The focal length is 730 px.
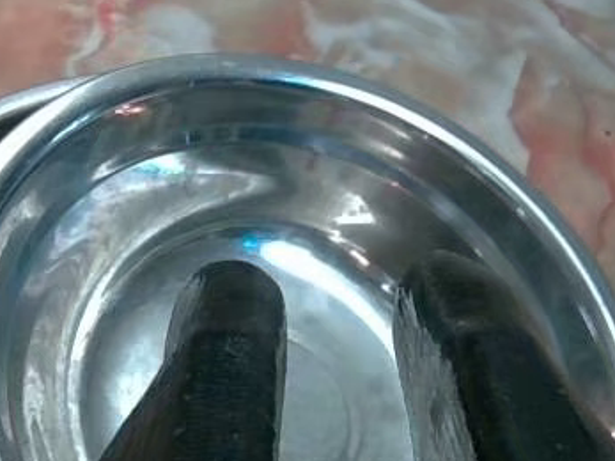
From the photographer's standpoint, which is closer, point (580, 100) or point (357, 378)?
point (357, 378)

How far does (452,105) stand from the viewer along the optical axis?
28.4cm

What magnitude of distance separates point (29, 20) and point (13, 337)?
0.14 meters

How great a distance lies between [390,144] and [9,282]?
97mm

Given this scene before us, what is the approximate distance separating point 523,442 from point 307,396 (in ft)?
0.39

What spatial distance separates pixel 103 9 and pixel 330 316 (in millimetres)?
138

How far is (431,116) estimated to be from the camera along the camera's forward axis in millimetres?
185

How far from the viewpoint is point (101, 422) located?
0.16 m

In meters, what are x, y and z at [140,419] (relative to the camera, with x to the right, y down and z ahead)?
(-0.016, 0.018, 0.066)

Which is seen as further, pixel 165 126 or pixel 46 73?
pixel 46 73

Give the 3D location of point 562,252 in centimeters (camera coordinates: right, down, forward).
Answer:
(6.3, 0.6, 17.8)

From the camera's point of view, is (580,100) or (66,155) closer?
(66,155)

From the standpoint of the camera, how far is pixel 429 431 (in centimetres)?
8.2

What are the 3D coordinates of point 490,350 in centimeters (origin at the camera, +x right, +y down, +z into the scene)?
(1.8, 1.2, 7.3)

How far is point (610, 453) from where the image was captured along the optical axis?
0.06 m

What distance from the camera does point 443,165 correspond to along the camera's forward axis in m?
0.18

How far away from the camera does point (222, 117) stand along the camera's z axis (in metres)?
0.17

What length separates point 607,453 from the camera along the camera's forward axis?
0.206 feet

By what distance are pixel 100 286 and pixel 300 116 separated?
6.3 centimetres

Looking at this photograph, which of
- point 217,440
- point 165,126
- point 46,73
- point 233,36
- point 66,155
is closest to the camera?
point 217,440

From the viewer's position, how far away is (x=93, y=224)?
16.5 centimetres

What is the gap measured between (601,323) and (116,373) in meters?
0.12

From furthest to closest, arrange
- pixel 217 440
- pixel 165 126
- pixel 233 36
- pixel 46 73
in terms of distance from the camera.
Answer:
pixel 233 36 → pixel 46 73 → pixel 165 126 → pixel 217 440
